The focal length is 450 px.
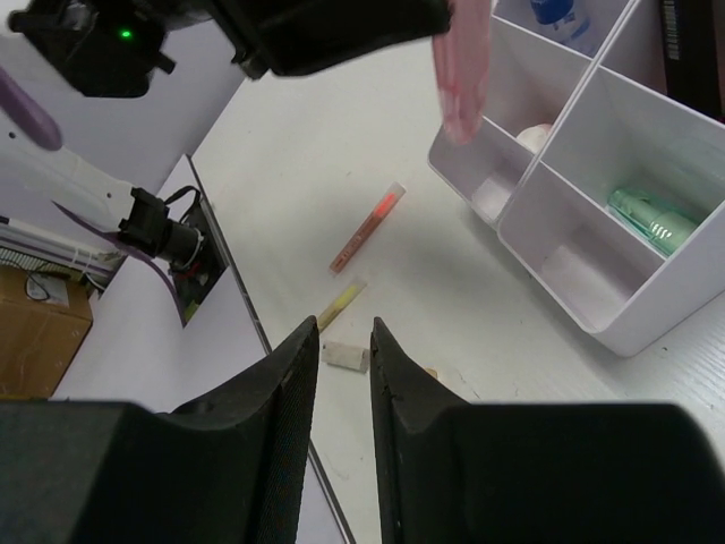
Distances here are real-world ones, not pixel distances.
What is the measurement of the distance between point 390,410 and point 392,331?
326mm

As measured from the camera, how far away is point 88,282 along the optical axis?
1.014 meters

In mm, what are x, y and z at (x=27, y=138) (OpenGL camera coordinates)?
(-348, 145, -456)

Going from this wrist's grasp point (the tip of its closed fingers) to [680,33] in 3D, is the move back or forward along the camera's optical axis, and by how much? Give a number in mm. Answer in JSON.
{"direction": "forward", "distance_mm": 55}

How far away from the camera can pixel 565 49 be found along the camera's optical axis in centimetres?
24.5

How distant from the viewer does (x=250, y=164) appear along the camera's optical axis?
704 millimetres

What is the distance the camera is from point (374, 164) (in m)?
0.502

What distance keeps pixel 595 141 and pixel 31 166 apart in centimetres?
53.0

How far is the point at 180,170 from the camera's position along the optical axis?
0.882m

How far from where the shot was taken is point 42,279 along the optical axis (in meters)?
0.929

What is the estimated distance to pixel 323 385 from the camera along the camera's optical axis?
43.9 cm

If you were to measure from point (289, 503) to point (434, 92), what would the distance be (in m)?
0.461

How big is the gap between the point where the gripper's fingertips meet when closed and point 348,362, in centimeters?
27.5

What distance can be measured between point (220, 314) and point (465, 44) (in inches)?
20.41

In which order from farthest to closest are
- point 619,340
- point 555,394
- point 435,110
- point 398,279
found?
point 435,110 → point 398,279 → point 555,394 → point 619,340

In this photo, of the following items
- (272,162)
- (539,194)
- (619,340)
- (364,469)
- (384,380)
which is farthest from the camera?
(272,162)

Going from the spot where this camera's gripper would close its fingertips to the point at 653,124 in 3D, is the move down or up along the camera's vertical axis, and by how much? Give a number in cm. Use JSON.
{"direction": "up", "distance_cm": 9.7}

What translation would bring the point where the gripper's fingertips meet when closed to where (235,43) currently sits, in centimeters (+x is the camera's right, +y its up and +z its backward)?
(-5.1, 12.1, -4.7)

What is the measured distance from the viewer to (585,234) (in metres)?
0.314

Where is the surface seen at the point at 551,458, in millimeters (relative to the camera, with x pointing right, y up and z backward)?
(14, -13, -32)

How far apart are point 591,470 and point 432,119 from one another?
1.555ft

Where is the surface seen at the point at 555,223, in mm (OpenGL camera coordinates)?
(132, 38, -303)

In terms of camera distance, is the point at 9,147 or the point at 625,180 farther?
the point at 9,147

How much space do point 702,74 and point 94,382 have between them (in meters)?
0.961

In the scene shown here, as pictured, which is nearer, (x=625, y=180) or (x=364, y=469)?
(x=625, y=180)

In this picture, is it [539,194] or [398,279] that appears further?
[398,279]

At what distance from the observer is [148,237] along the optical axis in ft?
1.977
